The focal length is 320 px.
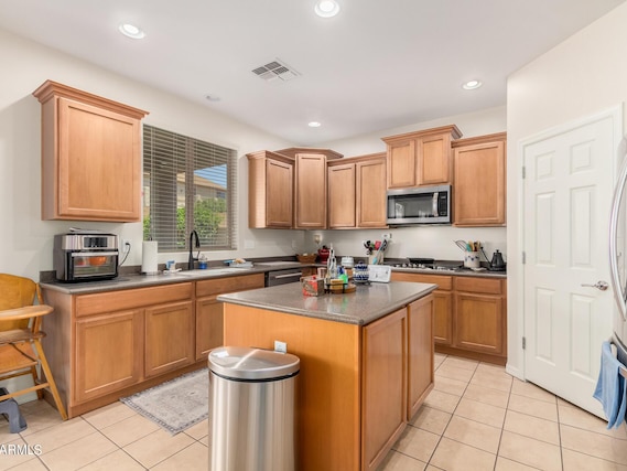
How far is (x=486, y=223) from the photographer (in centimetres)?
369

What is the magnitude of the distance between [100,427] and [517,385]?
3.42m

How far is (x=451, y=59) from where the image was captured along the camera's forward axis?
2.94 metres

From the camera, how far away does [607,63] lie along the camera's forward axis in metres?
2.34

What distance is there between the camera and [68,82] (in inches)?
115

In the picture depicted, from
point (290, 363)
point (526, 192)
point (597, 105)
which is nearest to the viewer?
point (290, 363)

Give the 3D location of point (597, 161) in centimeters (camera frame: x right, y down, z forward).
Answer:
(213, -55, 239)

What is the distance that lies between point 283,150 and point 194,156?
147 centimetres

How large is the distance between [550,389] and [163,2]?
14.1 feet

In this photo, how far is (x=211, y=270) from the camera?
3710 mm

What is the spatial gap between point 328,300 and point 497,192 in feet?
8.92

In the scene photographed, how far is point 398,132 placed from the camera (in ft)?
15.6

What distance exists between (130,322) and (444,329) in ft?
10.4

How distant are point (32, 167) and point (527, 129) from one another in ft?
14.4

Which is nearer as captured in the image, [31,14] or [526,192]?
[31,14]

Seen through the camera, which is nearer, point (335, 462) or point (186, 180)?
point (335, 462)

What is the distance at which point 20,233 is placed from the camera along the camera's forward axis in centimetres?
265

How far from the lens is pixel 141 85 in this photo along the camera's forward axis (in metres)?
3.44

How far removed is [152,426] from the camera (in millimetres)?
2309

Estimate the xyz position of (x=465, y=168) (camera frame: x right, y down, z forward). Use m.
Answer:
(1.80, -0.80, 3.81)

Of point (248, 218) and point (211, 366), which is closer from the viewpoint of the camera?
point (211, 366)

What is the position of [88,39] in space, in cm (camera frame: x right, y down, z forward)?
(-185, -162, 269)

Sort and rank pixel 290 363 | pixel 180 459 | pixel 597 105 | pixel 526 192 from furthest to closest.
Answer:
pixel 526 192 > pixel 597 105 > pixel 180 459 > pixel 290 363
